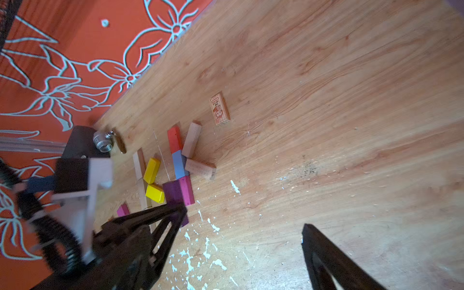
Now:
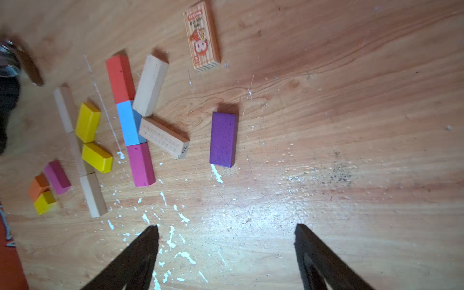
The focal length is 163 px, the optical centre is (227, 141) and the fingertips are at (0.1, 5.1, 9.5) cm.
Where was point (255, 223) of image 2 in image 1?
[265, 218]
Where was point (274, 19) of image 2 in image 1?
[255, 94]
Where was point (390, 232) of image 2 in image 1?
[352, 201]
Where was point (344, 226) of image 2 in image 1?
[323, 204]
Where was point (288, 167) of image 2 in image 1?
[278, 171]
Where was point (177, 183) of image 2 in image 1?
[210, 200]
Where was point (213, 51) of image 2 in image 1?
[226, 114]
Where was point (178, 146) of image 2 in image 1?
[209, 171]
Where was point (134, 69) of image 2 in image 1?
[182, 133]
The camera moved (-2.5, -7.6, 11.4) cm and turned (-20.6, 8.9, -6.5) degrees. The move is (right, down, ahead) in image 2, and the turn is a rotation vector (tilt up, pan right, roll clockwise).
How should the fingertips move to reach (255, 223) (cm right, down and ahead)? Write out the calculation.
In image 1: (265, 218)
Lens distortion: small
Without the rotation = (265, 218) rotated by (20.6, -8.9, 6.5) degrees = (232, 156)
Shift in y = 156 - 223 = -67 px
Pixels from centre = 156 - 141 = 15 px
Depth = (focal length · move down - pixels from centre · move ahead) / shift = (163 · (-7.6) - 15 · 11.4) / (-67) = (-1238.8 - 171) / (-67) = -1409.8 / (-67) = 21.0 cm
Right of the camera ≈ 3.7 cm
Down from the camera ≈ 9.9 cm
From the fingertips = (right, down, depth) - fingertips = (3.7, 9.9, 21.0) - (0.1, 5.1, 9.5) = (3.6, 4.8, 11.5) cm
Between the fingers? no
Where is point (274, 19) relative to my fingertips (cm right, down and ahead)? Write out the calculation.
In image 1: (255, 94)
Lens distortion: small, but non-square pixels can throw off triangulation
Estimated depth ≈ 16.7 cm
Right of the camera ≈ 4.9 cm
Down from the camera ≈ -11.7 cm
From the fingertips = (right, down, depth) - fingertips = (4.9, -11.7, 16.7) - (0.1, 5.1, 9.5) = (4.8, -16.8, 7.2) cm
Between the fingers? no
